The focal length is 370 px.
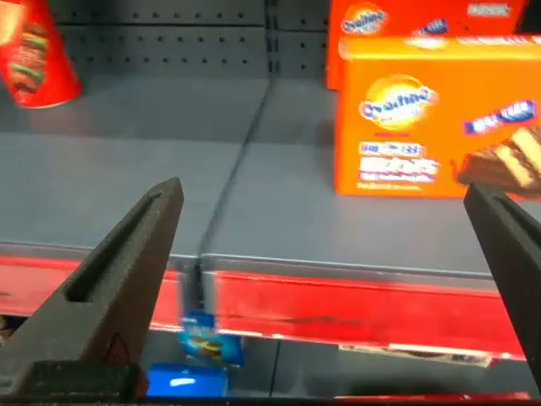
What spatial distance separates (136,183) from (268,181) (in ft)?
0.341

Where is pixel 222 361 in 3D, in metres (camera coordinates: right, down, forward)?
(-0.071, 0.239, 0.562)

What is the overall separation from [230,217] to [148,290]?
0.162 metres

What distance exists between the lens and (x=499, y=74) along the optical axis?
0.203 metres

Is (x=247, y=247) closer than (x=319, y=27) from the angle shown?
Yes

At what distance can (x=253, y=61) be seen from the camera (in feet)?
1.505

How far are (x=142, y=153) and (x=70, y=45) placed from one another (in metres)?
0.242

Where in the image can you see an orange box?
(471,113)

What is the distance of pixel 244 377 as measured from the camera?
573 mm

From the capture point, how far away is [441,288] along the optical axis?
0.211m

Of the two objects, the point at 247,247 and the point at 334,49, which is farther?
the point at 334,49

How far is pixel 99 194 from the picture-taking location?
0.291 metres

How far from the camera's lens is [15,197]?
0.292 meters

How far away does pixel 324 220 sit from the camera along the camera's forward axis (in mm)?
251

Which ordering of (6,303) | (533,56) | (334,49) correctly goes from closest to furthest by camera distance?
(533,56)
(6,303)
(334,49)

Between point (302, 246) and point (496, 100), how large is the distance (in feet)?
0.487

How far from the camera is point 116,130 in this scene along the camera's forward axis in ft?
1.205

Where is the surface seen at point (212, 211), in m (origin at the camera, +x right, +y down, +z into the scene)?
(-0.041, 0.006, 0.266)
